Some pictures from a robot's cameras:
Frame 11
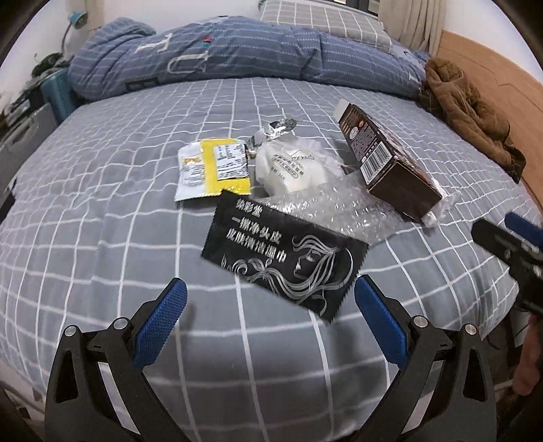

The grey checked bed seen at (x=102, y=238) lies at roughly 153 mm from the camera.
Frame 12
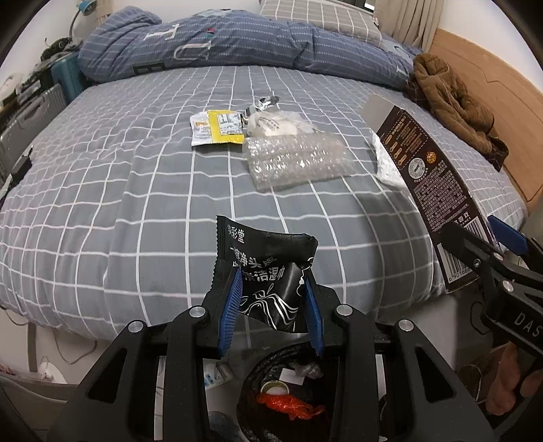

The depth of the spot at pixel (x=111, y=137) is 283 mm.
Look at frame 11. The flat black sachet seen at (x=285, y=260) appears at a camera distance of 147 mm.
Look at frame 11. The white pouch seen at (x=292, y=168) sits 194 mm from the camera.
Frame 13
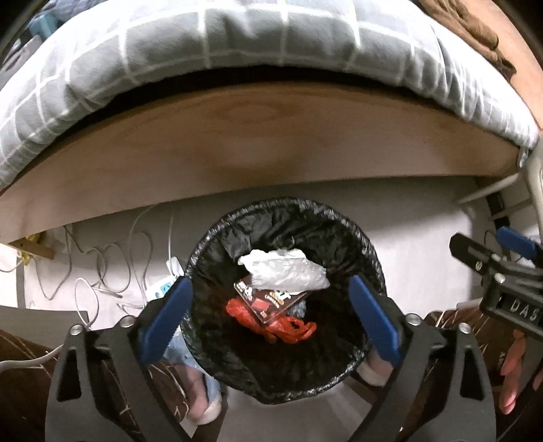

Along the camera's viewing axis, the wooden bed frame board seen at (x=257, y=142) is 203 mm out.
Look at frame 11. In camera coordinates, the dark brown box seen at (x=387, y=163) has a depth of 155 mm.
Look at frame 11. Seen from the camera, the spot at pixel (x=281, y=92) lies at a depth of 490 mm.
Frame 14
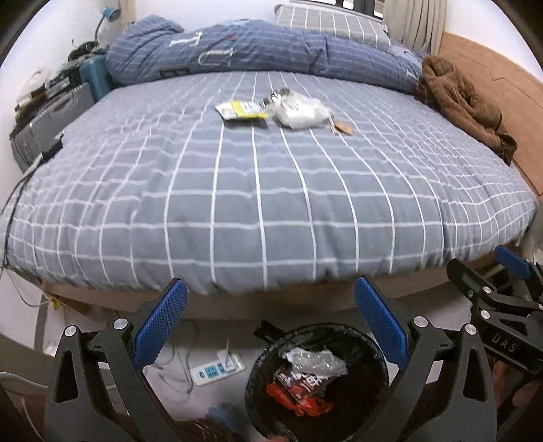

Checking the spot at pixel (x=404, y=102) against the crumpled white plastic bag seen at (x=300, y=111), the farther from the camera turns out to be the spot at pixel (x=404, y=102).
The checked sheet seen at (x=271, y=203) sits 204 mm from the camera.
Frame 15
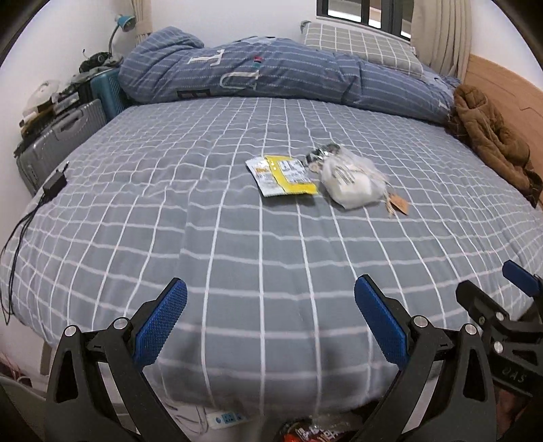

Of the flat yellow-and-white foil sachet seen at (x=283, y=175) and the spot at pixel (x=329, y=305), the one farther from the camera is the flat yellow-and-white foil sachet seen at (x=283, y=175).
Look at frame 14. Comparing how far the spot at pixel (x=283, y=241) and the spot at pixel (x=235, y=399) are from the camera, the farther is the spot at pixel (x=235, y=399).
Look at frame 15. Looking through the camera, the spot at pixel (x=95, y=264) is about 185 mm away.
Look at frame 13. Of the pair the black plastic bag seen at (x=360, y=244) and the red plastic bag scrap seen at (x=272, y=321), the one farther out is the red plastic bag scrap.
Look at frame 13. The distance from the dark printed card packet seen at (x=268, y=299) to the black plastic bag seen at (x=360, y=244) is 182 mm.
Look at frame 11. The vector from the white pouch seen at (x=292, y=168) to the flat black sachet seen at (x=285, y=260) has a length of 92 mm.
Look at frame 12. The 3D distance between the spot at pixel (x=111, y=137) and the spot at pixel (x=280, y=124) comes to 312 mm.
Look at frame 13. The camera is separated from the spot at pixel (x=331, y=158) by 251 mm.
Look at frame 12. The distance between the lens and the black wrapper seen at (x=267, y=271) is 111 mm.
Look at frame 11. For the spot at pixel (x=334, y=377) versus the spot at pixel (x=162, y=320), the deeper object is the spot at pixel (x=334, y=377).
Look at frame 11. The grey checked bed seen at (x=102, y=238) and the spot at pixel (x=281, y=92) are 536 mm apart.
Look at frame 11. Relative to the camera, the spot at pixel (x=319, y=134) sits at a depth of 308 mm.
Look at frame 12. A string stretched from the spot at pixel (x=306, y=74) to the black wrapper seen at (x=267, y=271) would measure 819 mm.
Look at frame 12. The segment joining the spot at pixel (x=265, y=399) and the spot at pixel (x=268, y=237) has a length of 534 mm.
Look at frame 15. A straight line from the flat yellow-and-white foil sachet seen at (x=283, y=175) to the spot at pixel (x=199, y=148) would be 195 mm long.
